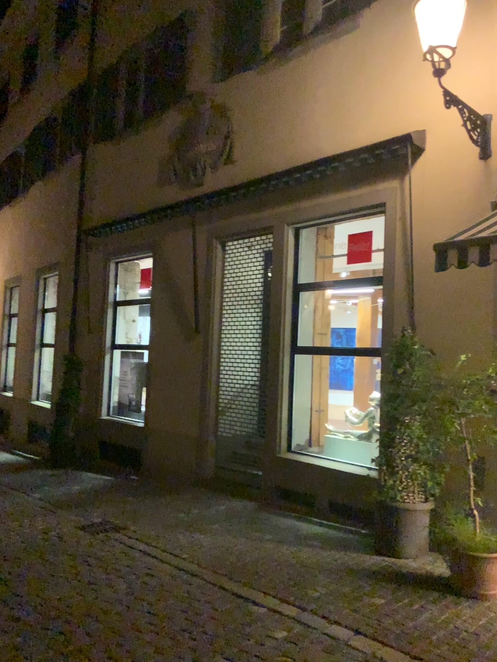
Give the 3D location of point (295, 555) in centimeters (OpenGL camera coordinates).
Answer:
(43, -210, -497)

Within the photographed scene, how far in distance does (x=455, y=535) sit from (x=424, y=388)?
1.17 metres

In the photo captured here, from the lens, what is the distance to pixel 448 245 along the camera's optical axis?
4.28 meters

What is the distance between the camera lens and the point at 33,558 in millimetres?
4719

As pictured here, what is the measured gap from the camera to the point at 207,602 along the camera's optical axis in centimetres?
412

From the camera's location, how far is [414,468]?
4.62 m

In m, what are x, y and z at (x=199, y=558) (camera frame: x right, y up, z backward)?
(-0.43, -2.10, -4.93)

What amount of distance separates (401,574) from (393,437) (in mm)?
1119

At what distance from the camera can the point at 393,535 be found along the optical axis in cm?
475

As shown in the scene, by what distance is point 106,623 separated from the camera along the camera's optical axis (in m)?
3.74

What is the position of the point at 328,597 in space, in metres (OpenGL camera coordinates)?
(0.62, -2.09, -4.20)

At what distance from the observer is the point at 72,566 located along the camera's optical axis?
15.2 ft

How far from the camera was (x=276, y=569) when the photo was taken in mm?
4723

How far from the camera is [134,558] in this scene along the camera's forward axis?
4.87 m
